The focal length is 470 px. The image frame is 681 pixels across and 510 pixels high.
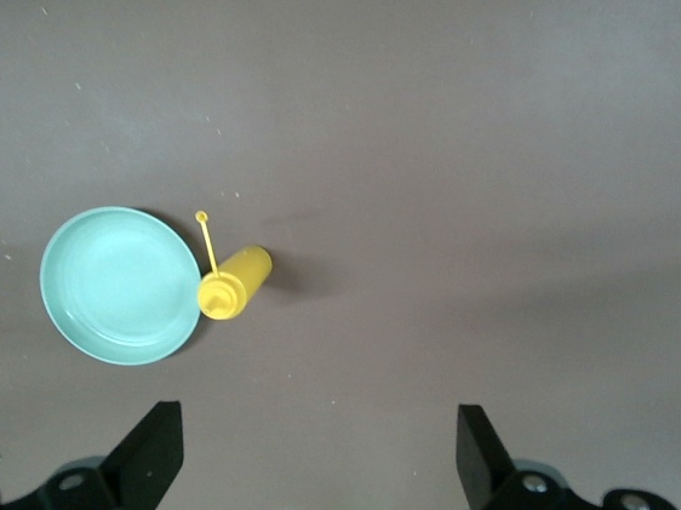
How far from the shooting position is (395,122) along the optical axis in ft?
1.794

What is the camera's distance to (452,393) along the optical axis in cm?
61.1

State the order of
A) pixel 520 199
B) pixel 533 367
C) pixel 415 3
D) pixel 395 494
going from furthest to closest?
pixel 395 494 > pixel 533 367 > pixel 520 199 > pixel 415 3

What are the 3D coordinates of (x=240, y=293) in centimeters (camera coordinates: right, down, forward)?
(-9.6, 3.7, 45.8)

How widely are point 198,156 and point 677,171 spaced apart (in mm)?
576

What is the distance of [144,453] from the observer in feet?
0.412

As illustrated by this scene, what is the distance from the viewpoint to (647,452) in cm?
61.5

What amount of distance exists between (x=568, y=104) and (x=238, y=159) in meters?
0.396

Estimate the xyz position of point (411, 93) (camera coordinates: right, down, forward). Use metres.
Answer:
(0.083, -0.188, 0.539)

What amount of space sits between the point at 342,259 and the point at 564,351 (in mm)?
308

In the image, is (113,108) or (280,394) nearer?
(113,108)

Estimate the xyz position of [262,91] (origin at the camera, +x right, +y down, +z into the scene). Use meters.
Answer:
(-0.091, -0.192, 0.547)

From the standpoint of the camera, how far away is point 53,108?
563 mm

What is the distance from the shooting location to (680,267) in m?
0.564

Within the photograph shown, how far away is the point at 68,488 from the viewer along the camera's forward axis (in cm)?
10.5

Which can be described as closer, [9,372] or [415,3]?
[415,3]

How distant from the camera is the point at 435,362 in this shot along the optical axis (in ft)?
1.981

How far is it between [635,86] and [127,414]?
760 millimetres

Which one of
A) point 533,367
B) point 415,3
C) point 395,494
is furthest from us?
point 395,494

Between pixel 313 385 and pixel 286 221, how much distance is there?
0.219m

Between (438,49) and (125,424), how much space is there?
2.055 feet

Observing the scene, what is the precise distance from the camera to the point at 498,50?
0.525 meters

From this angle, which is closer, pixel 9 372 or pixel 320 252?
pixel 320 252
